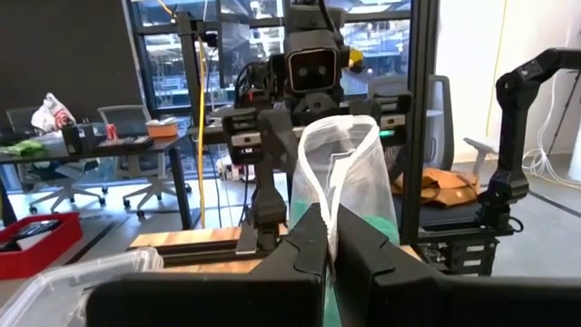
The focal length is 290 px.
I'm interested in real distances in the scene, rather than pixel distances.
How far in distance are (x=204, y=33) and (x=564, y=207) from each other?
3530 mm

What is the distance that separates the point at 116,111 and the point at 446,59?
11.508 ft

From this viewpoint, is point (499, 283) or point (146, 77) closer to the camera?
point (499, 283)

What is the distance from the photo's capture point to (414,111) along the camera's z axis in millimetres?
715

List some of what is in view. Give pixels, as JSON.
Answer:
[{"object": "clear plastic bag", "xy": [338, 196]}]

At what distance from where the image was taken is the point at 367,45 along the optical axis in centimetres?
333.1

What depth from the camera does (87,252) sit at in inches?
95.65

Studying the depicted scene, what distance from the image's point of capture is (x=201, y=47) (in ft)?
3.849

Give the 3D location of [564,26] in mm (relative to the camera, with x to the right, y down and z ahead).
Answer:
(2821, -1465, 3036)

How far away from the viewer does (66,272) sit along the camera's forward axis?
49.3 centimetres

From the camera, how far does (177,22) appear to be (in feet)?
3.592

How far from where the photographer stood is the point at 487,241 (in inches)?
32.54

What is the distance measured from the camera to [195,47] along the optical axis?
113.5cm

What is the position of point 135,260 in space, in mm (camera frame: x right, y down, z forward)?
(-276, 163, 512)

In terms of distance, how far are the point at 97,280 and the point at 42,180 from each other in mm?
3710

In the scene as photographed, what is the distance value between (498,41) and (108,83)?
4211mm

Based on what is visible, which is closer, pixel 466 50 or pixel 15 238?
pixel 15 238
